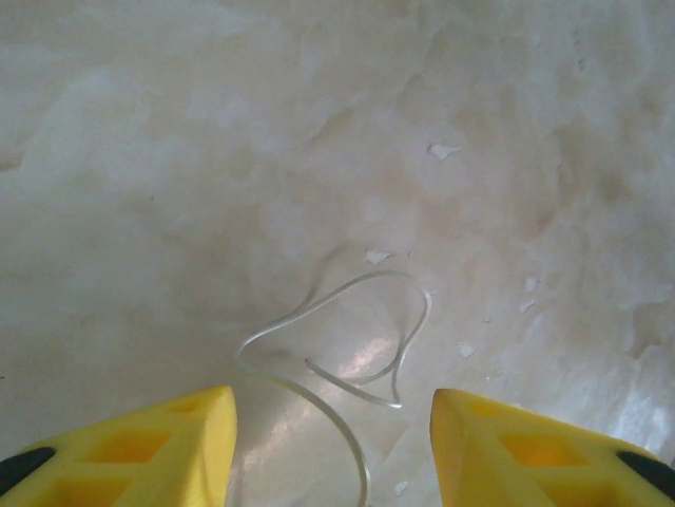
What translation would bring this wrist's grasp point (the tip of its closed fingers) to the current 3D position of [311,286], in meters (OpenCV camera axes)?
(-0.007, -0.025, 0.038)

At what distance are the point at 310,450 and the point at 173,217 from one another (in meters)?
0.08

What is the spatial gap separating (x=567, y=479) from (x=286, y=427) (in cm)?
8.4

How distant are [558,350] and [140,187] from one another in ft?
0.60

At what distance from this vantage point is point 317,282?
0.437 ft

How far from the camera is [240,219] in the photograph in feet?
0.40

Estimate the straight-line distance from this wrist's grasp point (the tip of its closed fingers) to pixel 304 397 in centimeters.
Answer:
3.7

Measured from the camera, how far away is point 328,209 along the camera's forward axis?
13.7cm

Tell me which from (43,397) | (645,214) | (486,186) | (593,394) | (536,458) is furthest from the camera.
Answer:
(645,214)

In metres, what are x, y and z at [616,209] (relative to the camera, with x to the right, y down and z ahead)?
(0.151, -0.025, 0.217)

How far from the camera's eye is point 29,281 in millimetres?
98

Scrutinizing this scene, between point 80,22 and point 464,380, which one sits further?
point 464,380

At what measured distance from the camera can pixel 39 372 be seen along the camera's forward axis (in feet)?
0.32

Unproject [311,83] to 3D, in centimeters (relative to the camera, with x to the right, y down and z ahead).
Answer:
(-0.6, -5.7, 13.6)

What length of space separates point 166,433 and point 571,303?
0.617ft

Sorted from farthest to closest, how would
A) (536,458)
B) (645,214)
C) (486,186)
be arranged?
(645,214) > (486,186) > (536,458)

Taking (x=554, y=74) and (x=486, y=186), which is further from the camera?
(x=554, y=74)

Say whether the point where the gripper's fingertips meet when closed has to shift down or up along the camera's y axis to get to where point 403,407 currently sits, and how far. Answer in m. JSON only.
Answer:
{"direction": "down", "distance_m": 0.019}

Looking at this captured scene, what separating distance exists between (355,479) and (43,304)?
0.10 m

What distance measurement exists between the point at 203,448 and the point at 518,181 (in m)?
0.17

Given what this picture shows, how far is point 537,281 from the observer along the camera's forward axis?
0.603ft

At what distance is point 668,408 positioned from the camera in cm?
22.9

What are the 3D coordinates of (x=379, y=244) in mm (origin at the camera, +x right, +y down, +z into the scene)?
(17, -4, 145)

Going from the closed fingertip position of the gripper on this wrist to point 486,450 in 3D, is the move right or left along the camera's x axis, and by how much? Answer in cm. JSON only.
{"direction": "right", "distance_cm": 2.4}

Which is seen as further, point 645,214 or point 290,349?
point 645,214

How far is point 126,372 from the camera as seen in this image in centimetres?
10.6

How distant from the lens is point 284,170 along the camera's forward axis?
0.13 meters
